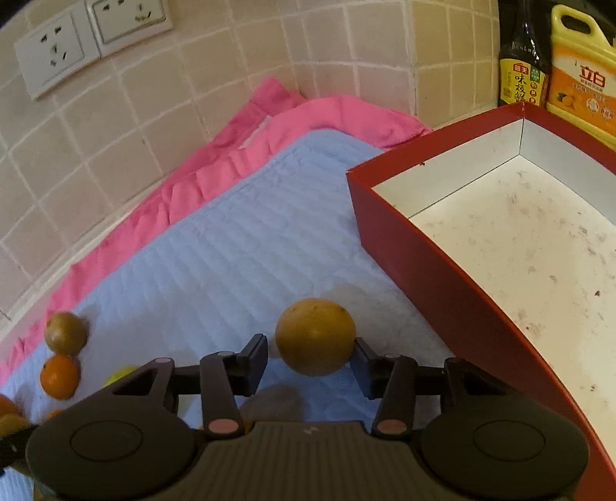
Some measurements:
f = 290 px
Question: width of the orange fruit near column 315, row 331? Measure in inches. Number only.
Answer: 1.4

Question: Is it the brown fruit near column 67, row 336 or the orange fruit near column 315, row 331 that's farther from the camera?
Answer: brown fruit

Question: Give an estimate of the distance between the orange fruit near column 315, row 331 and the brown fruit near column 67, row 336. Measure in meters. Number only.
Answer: 0.228

